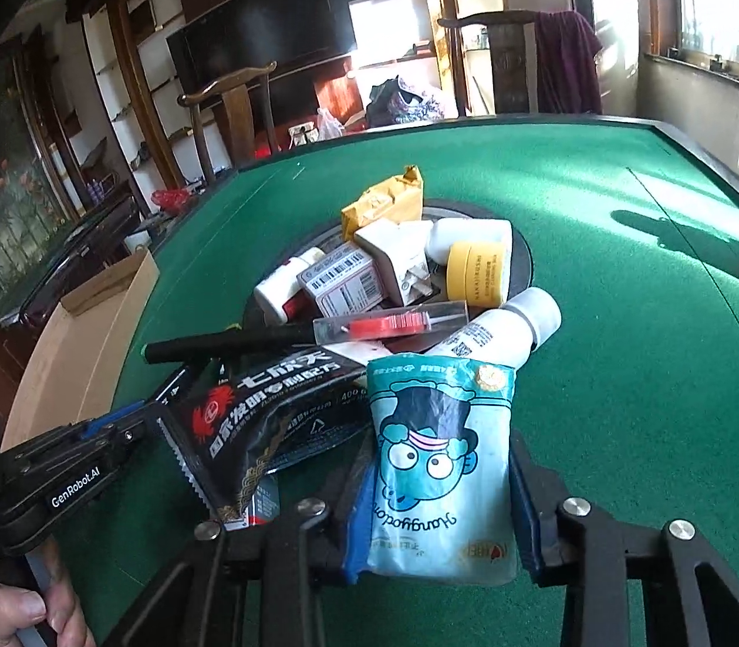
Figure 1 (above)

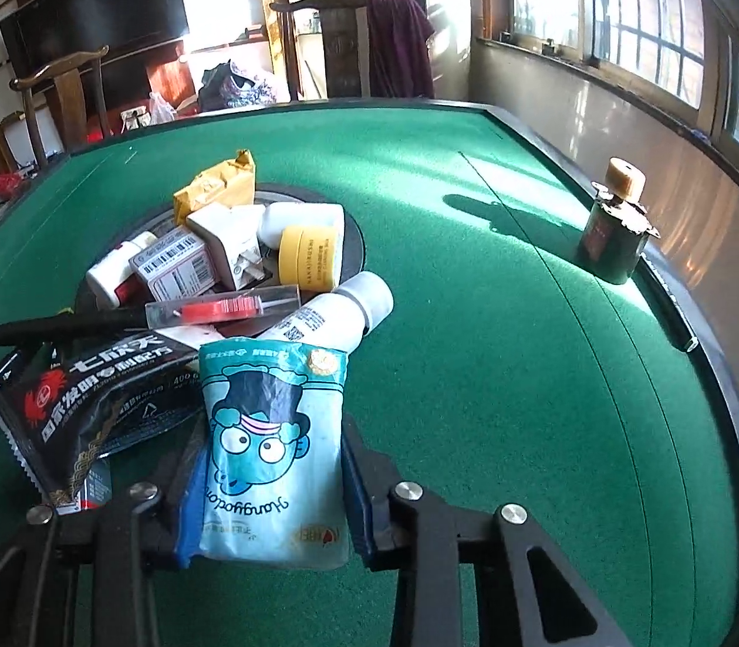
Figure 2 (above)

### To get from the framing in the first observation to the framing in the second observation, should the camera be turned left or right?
right

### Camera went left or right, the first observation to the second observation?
right

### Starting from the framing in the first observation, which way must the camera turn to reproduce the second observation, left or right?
right

